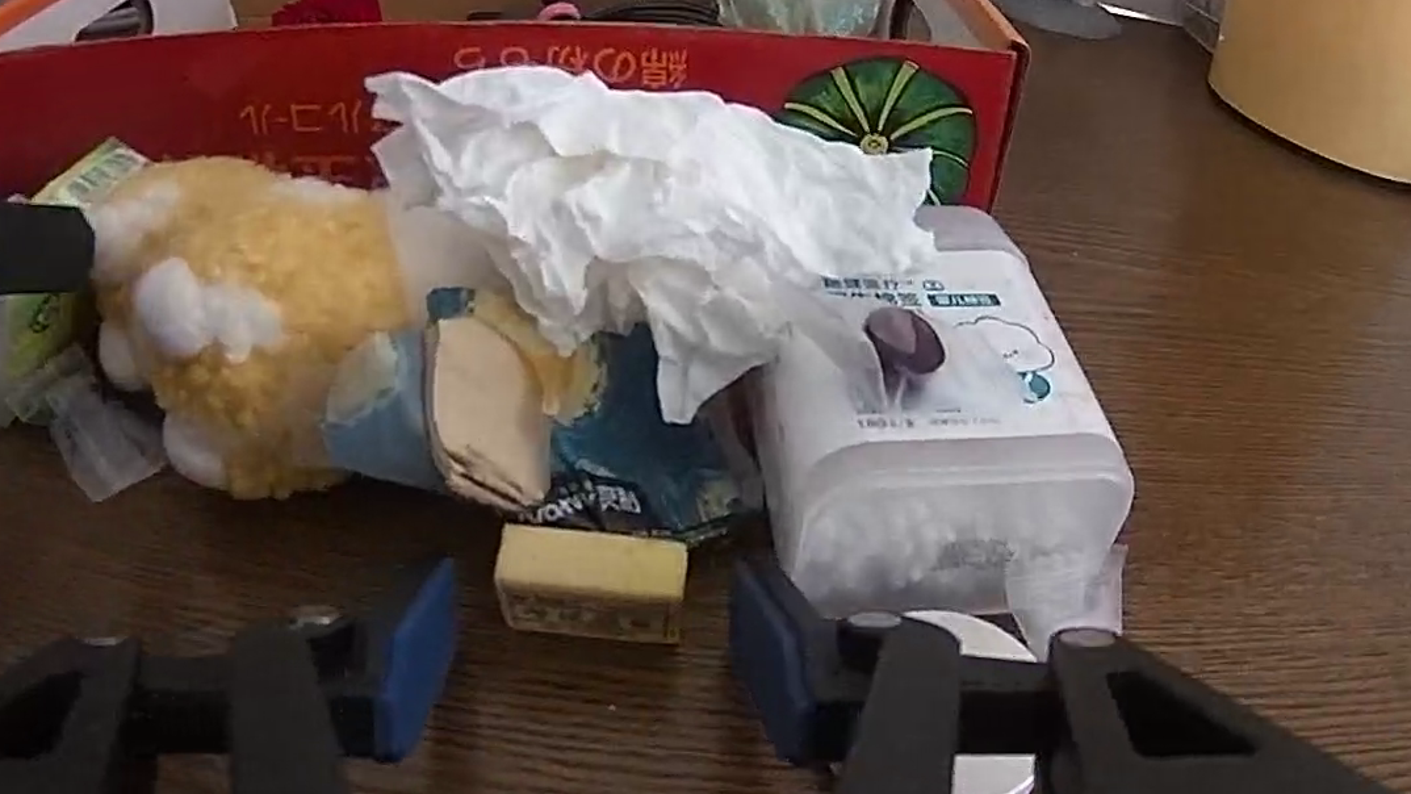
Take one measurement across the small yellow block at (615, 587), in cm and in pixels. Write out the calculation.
Physical size ~ 2.8 cm
Opposite edges: (492, 575), (685, 594)
Apparent size = sqrt((685 - 492)**2 + (594 - 575)**2) = 194 px
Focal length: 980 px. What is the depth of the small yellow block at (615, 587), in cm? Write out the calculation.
Distance from the camera = focal length * physical size / apparent size = 980 * 2.8 / 194 = 14.1 cm
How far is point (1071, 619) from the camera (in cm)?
15.4
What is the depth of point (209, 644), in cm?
16.5
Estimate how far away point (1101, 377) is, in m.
0.23
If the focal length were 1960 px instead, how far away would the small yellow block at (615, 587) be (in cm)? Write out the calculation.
Distance from the camera = focal length * physical size / apparent size = 1960 * 2.8 / 194 = 28.3 cm
